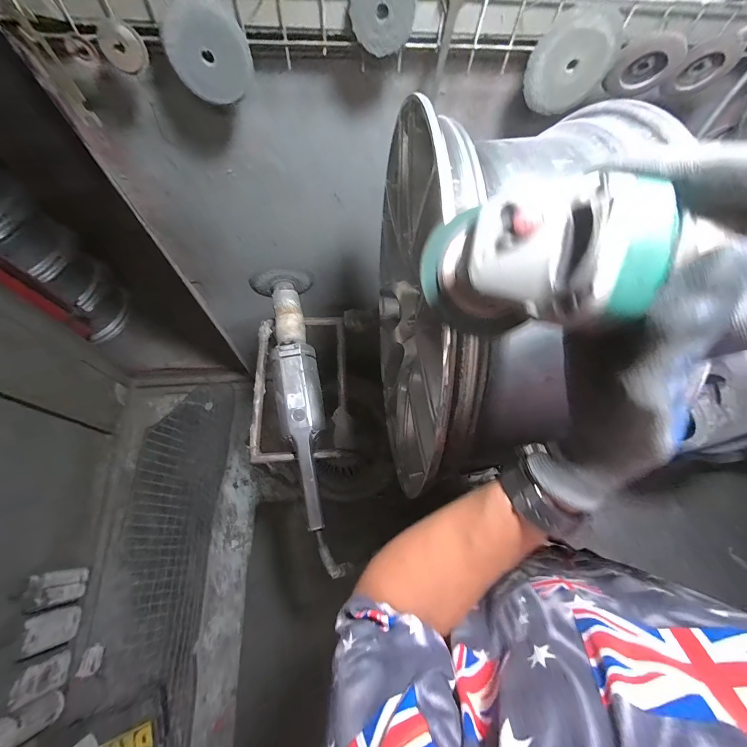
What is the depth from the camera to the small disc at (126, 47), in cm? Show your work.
Edges: (105, 20), (140, 73)
Real size parallel to the image plane ≈ 8.4 cm
Size in the image = sqrt((140 - 105)^2 + (73 - 20)^2) = 64 px
Focal length ≈ 320 px
Depth = focal length * real size / size in the image = 320 * 8.4 / 64 = 42.0 cm
